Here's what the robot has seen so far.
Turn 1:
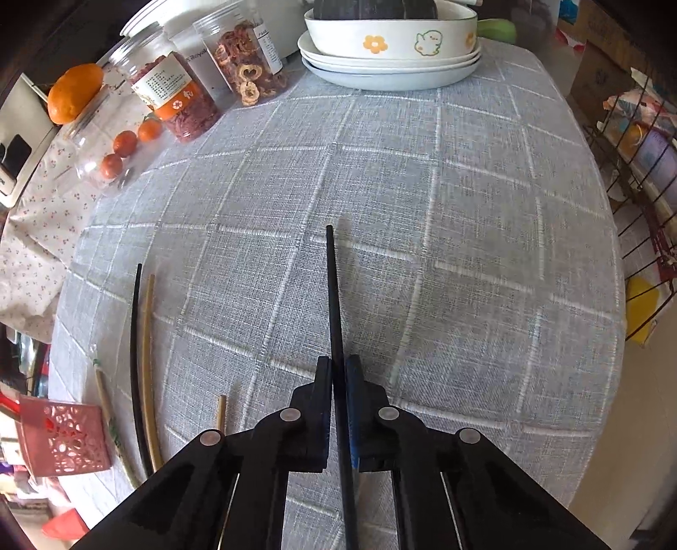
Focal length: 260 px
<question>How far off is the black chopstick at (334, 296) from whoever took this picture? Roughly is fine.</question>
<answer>The black chopstick at (334, 296) sits about 0.13 m away.</answer>
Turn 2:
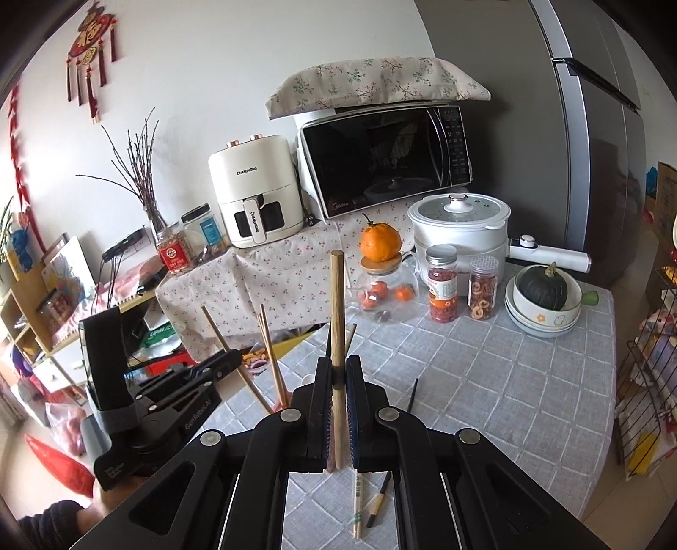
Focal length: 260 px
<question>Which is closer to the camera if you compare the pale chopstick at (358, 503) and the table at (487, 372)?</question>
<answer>The pale chopstick is nearer.</answer>
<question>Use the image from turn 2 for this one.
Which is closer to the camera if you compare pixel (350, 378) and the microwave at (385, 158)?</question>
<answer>Pixel (350, 378) sits closer.</answer>
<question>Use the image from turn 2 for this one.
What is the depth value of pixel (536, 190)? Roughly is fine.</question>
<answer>Depth: 0.56 m.</answer>
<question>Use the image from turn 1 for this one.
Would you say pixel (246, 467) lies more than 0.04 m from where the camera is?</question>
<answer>yes</answer>
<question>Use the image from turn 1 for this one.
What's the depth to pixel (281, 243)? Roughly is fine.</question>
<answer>Its depth is about 0.15 m.</answer>
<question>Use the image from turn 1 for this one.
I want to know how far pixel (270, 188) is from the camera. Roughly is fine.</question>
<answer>Close to 0.16 m.</answer>
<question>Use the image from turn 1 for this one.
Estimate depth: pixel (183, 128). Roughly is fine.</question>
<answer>About 0.19 m from the camera.</answer>
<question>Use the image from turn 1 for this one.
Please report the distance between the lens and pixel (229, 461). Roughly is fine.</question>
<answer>I'd estimate 0.06 m.</answer>
